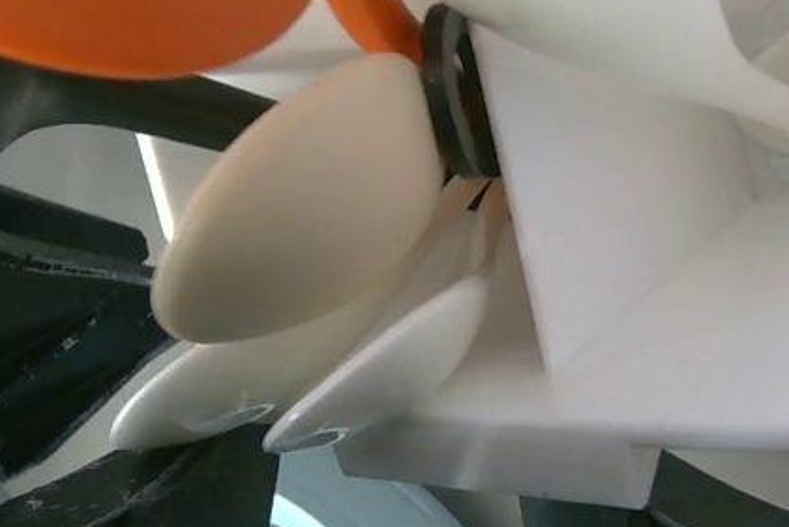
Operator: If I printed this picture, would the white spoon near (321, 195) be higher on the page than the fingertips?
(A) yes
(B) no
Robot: (A) yes
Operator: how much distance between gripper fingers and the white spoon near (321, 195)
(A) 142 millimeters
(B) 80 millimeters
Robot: (B) 80 millimeters
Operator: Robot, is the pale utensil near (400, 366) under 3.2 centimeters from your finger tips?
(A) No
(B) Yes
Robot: (A) No
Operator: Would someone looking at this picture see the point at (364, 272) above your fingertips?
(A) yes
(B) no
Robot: (A) yes
